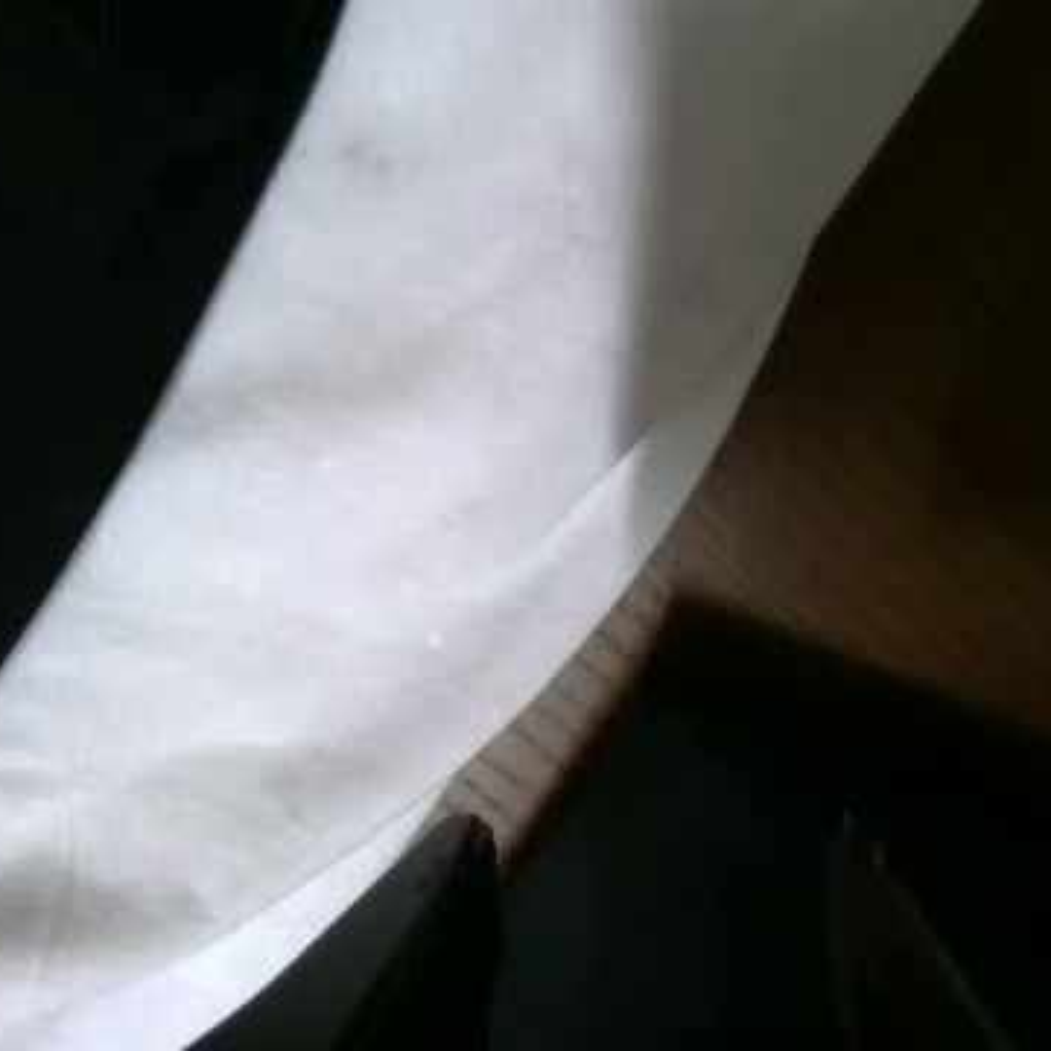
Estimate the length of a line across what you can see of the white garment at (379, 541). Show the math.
True span ≈ 6.4 cm
Endpoints: (160, 404), (564, 657)
Apparent span = √((564 - 160)² + (657 - 404)²) = 477 px
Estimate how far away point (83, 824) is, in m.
0.147
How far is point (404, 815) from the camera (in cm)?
15.8
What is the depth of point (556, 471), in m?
0.127
